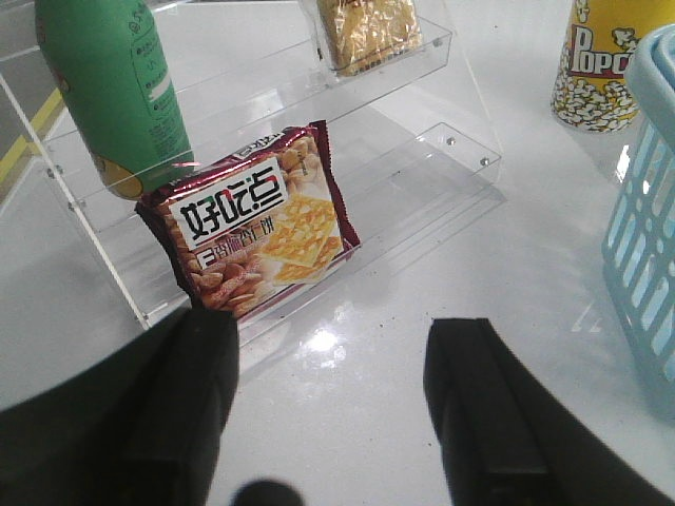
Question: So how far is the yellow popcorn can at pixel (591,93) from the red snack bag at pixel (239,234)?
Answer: 399 millimetres.

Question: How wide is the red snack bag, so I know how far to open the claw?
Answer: 133 millimetres.

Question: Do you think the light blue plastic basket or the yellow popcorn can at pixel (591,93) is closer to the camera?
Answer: The light blue plastic basket.

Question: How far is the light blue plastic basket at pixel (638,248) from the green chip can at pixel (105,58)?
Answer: 362 millimetres.

